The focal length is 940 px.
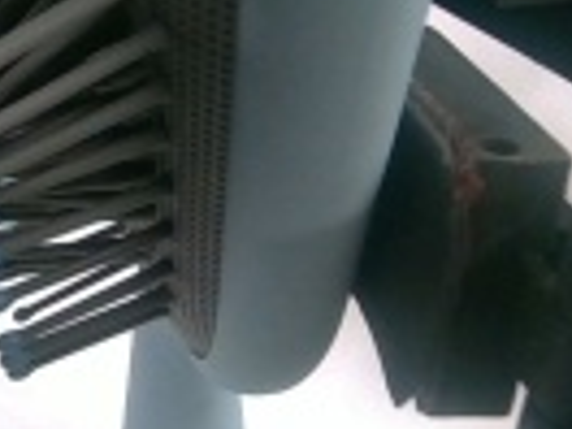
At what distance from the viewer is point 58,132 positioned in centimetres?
8.4

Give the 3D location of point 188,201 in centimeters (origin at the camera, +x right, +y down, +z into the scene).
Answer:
(-1.0, -0.1, 9.2)

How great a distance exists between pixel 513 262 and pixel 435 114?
0.050 ft

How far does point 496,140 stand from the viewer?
8.9cm

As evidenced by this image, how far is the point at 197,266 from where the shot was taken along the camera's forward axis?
0.315 ft

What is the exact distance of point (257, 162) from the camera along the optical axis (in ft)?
0.28

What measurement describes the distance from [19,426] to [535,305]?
191 millimetres

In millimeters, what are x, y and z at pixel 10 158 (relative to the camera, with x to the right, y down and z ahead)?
(-25, -5, 83)

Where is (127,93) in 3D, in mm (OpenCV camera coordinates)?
(-15, -11, 85)

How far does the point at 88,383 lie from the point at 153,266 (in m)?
0.18

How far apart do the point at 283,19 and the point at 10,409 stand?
20.4cm

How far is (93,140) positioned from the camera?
88 mm

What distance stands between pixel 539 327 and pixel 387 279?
0.02 m

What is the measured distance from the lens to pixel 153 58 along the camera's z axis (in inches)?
3.31

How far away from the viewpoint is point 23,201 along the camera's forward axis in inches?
3.46

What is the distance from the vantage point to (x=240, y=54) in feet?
0.26

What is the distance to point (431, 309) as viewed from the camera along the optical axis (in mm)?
92
